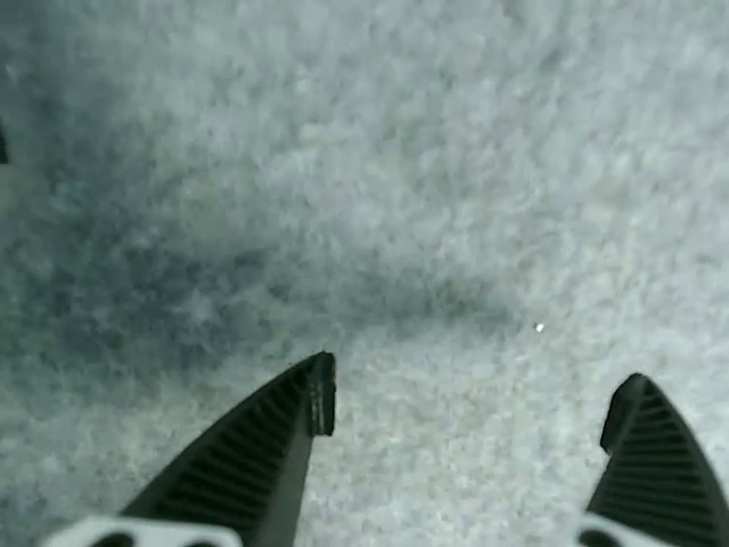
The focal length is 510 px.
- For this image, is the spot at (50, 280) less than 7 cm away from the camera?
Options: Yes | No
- No
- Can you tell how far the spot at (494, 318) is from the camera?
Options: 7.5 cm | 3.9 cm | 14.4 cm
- 14.4 cm
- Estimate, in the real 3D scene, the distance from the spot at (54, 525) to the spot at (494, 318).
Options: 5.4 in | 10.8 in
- 5.4 in
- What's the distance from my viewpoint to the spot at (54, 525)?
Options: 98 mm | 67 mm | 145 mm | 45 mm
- 145 mm
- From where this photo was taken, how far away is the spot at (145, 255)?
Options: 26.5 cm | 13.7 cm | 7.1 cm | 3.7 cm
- 13.7 cm
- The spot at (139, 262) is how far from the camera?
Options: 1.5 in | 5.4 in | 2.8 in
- 5.4 in
